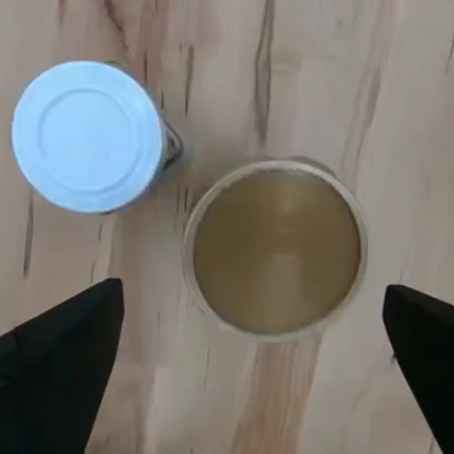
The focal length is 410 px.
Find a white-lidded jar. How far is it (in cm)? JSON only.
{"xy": [86, 136], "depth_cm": 12.0}
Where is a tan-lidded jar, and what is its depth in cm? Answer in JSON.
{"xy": [275, 247], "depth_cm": 12.6}
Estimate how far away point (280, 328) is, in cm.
13.0
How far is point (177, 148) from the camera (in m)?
0.225
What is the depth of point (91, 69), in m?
0.117
